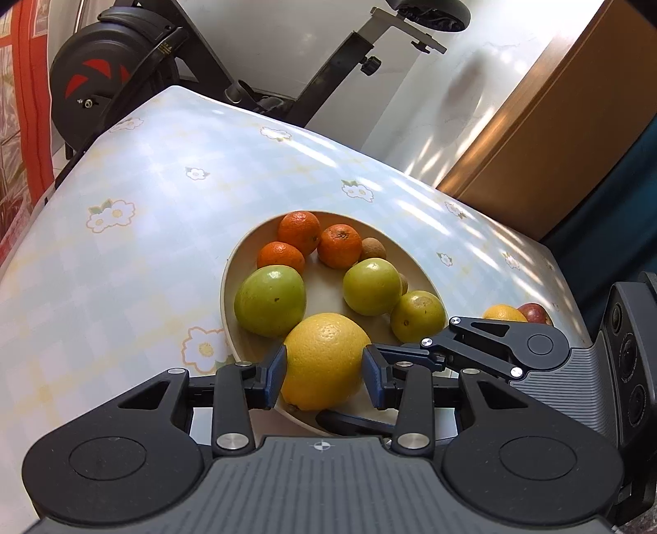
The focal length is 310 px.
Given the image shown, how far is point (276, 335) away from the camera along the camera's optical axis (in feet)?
0.615

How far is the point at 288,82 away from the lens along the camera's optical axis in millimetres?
886

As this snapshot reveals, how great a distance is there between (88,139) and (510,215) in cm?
114.2

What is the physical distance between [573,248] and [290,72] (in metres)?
1.014

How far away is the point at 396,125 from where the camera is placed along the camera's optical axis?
34.36 inches

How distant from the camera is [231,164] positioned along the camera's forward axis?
30.6 cm

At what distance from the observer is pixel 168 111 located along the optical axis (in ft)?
1.058

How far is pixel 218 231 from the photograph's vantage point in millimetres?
248

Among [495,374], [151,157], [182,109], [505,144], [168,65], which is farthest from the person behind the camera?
[168,65]

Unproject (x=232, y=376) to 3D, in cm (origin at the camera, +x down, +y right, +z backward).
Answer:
(3.2, -3.0, -9.3)

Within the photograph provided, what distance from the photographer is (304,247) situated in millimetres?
241

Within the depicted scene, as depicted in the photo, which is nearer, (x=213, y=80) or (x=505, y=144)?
(x=505, y=144)

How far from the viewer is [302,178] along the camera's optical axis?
34.2 centimetres

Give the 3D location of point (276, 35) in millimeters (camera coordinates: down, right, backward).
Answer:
(-774, -156, -742)

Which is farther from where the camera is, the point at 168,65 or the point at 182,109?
the point at 168,65

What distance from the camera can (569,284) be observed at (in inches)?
23.81

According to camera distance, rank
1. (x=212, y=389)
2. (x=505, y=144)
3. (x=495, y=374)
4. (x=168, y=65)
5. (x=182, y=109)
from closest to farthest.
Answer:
(x=212, y=389)
(x=495, y=374)
(x=182, y=109)
(x=505, y=144)
(x=168, y=65)

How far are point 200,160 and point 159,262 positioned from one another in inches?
5.53

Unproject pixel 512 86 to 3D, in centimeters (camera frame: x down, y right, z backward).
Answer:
(-36.4, 35.8, -41.6)

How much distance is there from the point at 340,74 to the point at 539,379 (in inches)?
29.29

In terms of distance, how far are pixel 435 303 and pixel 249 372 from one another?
0.176 m

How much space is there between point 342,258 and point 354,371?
0.124 meters

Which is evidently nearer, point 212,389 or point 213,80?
point 212,389
